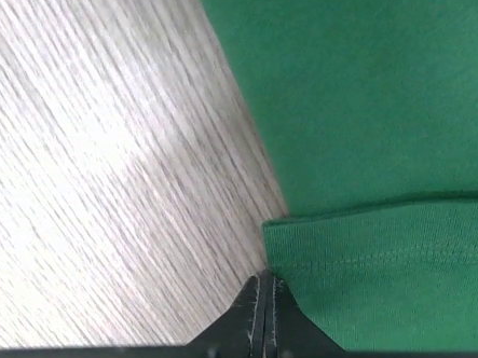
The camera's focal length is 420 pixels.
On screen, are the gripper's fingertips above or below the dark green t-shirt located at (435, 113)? Below
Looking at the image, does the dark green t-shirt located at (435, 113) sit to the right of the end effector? Yes
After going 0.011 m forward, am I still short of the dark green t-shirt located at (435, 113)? Yes
